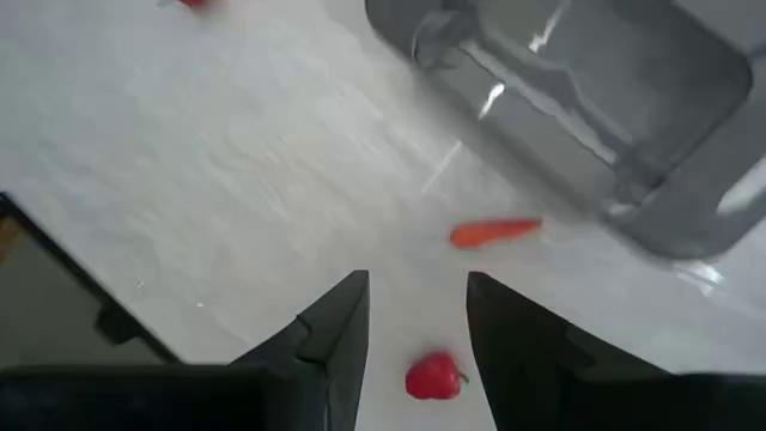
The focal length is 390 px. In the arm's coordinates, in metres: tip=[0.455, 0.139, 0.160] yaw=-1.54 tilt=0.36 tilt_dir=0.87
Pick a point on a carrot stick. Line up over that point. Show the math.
Carrot stick: at (496, 231)
Going straight down, the gripper lands at: (465, 219)
Gap right in the image ≈ 0.020 m
Gap up in the image ≈ -0.007 m
Image right, in the arm's axes = (cos(yaw), sin(yaw)) = (cos(-1.54), sin(-1.54)) = (0.031, -1.000)
Image up, in the arm's axes = (-sin(yaw), cos(yaw)) = (1.000, 0.031)
Move = gap right * image right + gap up * image up = 0.020 * (0.031, -1.000) + (-0.007) * (1.000, 0.031) = (-0.006, -0.020) m
Target = tip + move = (0.455, 0.139) + (-0.006, -0.020) = (0.449, 0.119) m
Length of the move = sqrt((-0.006)^2 + (-0.020)^2) = 0.021 m
Lined up before the move (within 0.02 m)? 0.021 >= 0.02, so no
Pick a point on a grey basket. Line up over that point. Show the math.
Grey basket: at (599, 97)
Going straight down, the gripper lands at: (465, 219)
Gap right in the image ≈ 0.078 m
Gap up in the image ≈ 0.076 m
Image right, in the arm's axes = (cos(yaw), sin(yaw)) = (cos(-1.54), sin(-1.54)) = (0.031, -1.000)
Image up, in the arm's axes = (-sin(yaw), cos(yaw)) = (1.000, 0.031)
Move = gap right * image right + gap up * image up = 0.078 * (0.031, -1.000) + 0.076 * (1.000, 0.031) = (0.078, -0.076) m
Target = tip + move = (0.455, 0.139) + (0.078, -0.076) = (0.533, 0.063) m
Length of the move = sqrt(0.078^2 + (-0.076)^2) = 0.109 m
Lined up before the move (within 0.02 m)? 0.109 >= 0.02, so no
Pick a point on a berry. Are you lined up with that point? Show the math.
Berry: at (433, 376)
Going straight down, the gripper lands at: (465, 219)
Gap right in the image ≈ -0.015 m
Gap up in the image ≈ -0.100 m
Image right, in the arm's axes = (cos(yaw), sin(yaw)) = (cos(-1.54), sin(-1.54)) = (0.031, -1.000)
Image up, in the arm's axes = (-sin(yaw), cos(yaw)) = (1.000, 0.031)
Move = gap right * image right + gap up * image up = -0.015 * (0.031, -1.000) + (-0.100) * (1.000, 0.031) = (-0.100, 0.012) m
Target = tip + move = (0.455, 0.139) + (-0.100, 0.012) = (0.355, 0.151) m
Length of the move = sqrt((-0.100)^2 + 0.012^2) = 0.101 m
Lined up (within 0.02 m)? 0.101 >= 0.02, so no
